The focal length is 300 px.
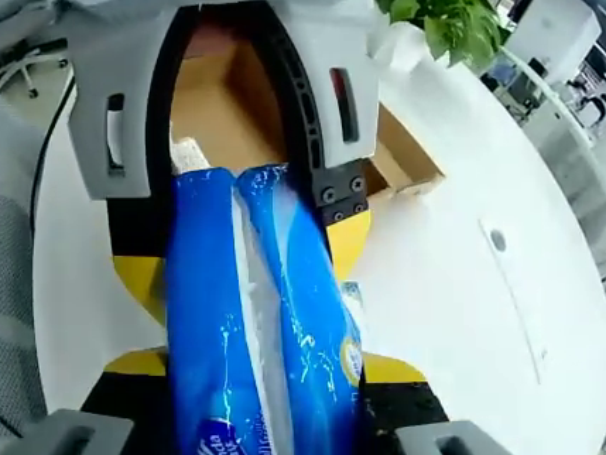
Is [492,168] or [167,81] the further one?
[492,168]

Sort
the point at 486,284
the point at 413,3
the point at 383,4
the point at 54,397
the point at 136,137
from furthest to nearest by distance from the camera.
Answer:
the point at 383,4 → the point at 413,3 → the point at 486,284 → the point at 54,397 → the point at 136,137

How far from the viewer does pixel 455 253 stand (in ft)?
1.185

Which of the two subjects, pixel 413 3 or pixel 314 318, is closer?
pixel 314 318

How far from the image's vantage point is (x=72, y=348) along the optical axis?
17.5 cm

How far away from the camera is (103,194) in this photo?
0.079 metres

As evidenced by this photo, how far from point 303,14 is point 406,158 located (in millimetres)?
332

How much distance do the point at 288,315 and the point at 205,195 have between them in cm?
5.1

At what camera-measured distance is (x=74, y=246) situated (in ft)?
0.704

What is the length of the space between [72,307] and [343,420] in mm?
237

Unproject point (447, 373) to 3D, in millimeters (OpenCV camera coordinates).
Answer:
(163, 160, 273)

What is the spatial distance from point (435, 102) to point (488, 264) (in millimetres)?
389

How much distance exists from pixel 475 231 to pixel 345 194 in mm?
384

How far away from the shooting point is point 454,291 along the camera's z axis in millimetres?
329

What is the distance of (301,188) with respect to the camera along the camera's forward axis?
113 mm

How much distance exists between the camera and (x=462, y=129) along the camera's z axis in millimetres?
559

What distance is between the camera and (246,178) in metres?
0.107

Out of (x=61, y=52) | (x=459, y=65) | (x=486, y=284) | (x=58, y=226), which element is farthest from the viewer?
(x=61, y=52)

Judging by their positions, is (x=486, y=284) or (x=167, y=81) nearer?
(x=167, y=81)

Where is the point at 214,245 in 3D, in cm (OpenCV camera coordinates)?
(-2.8, 0.6, 9.1)

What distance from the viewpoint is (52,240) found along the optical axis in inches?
8.18

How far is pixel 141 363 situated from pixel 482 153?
66.7 centimetres

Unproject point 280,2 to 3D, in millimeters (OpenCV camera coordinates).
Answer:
(-4, -64, 67)
